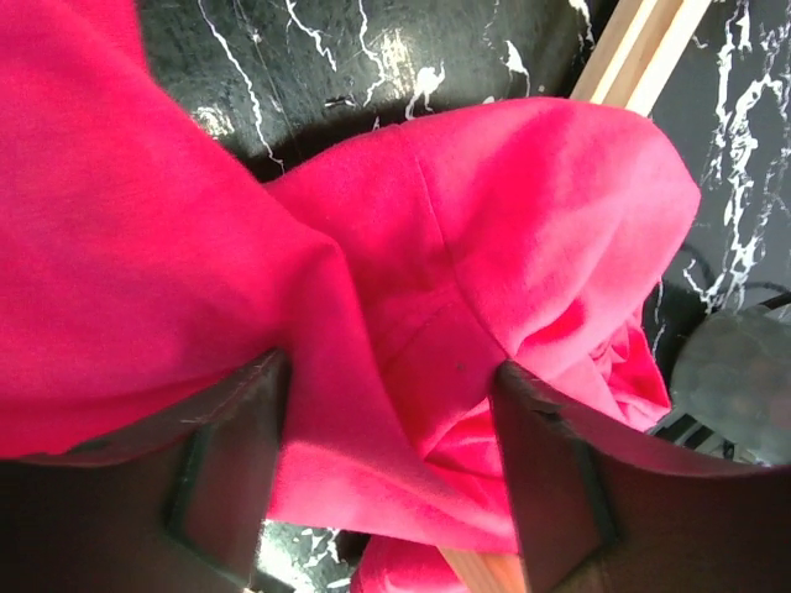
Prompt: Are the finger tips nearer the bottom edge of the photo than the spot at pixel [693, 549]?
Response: no

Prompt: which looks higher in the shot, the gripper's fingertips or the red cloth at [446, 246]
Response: the red cloth at [446, 246]

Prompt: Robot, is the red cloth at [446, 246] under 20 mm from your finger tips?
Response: no

